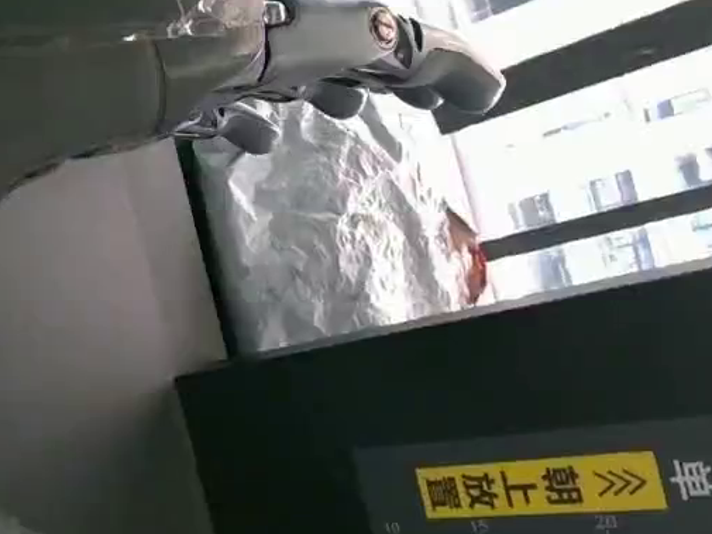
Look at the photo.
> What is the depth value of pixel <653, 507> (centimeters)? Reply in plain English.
The range from the camera to pixel <653, 507> is 23.0 centimetres.
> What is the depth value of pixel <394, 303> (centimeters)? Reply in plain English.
The range from the camera to pixel <394, 303> is 45.4 centimetres.
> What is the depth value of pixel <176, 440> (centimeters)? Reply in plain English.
The range from the camera to pixel <176, 440> is 31.7 centimetres.
